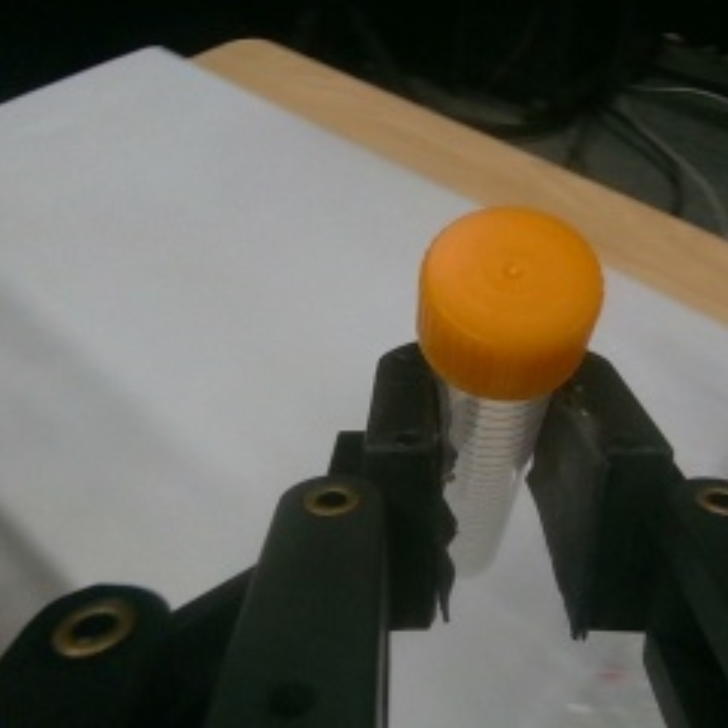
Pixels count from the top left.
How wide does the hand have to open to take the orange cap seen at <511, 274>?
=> ~1.6 centimetres
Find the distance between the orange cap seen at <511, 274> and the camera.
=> ~6.0 centimetres
